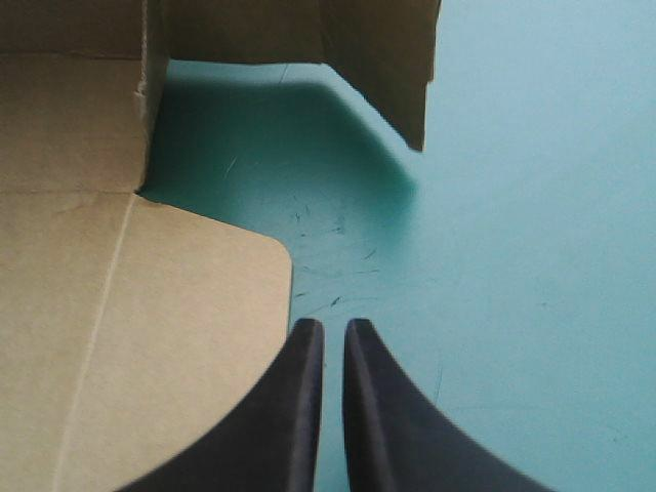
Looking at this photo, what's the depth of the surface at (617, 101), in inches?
Relative to the camera, the surface at (617, 101) sits at a depth of 11.6 inches.

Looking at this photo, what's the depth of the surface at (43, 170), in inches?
Relative to the camera, the surface at (43, 170) sits at a depth of 11.3 inches.

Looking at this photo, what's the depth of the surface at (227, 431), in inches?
Relative to the camera, the surface at (227, 431) sits at a depth of 2.9 inches.

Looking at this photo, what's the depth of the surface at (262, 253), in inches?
Relative to the camera, the surface at (262, 253) sits at a depth of 10.2 inches.

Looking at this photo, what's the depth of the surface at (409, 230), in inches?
Relative to the camera, the surface at (409, 230) sits at a depth of 10.4 inches.

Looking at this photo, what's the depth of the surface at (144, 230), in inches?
Relative to the camera, the surface at (144, 230) sits at a depth of 10.5 inches.

